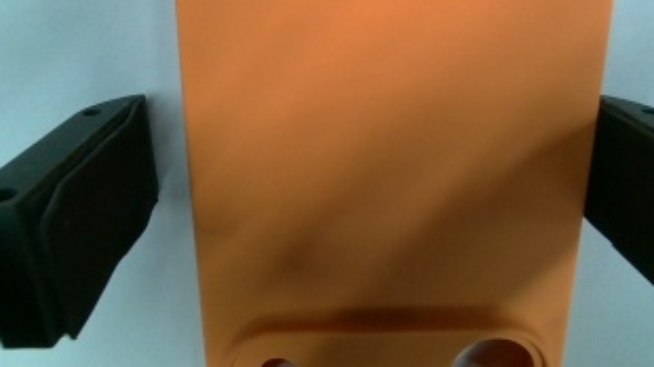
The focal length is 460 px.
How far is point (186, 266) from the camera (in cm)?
10.4
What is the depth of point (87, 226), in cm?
6.7
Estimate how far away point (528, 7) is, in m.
0.07
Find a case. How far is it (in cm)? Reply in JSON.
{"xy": [395, 93], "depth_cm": 7.6}
